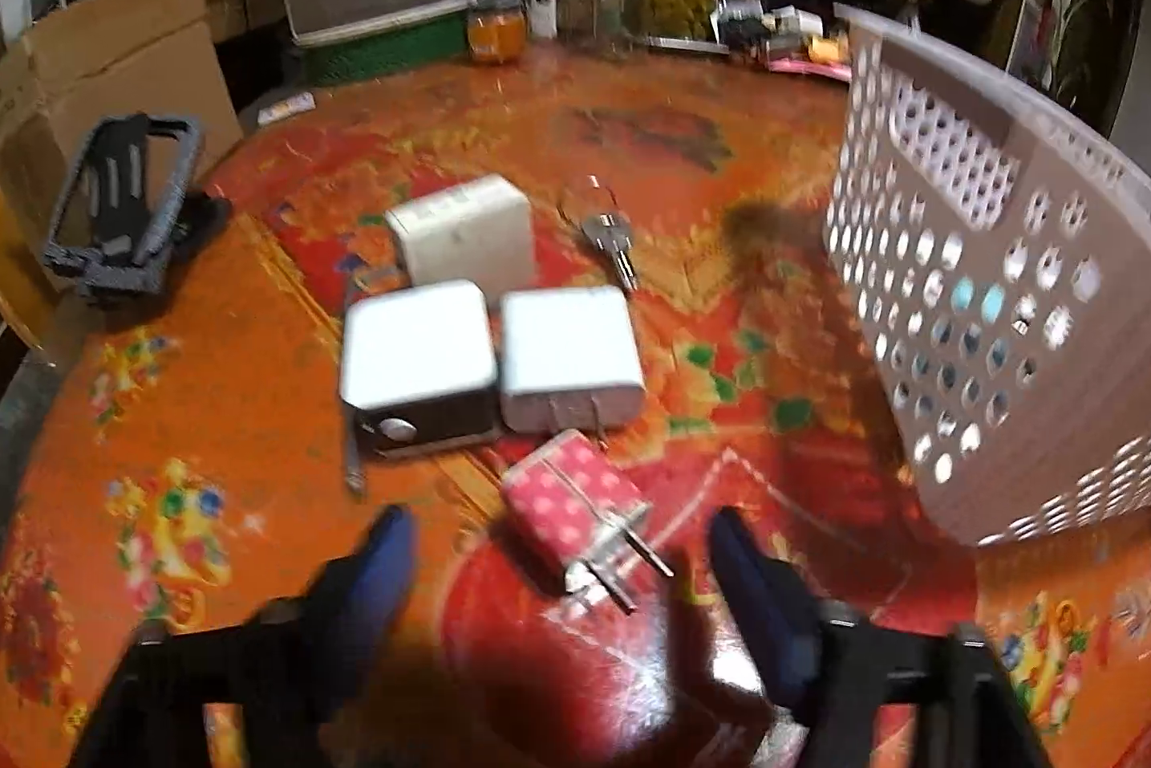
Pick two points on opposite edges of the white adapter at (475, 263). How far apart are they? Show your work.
Real size ≈ 5.1 cm
Opposite edges: (449, 187), (492, 312)
Size in the image = sqrt((492 - 449)^2 + (312 - 187)^2) = 132 px
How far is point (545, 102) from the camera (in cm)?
36.6
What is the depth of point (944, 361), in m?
0.111
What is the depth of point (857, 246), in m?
0.175
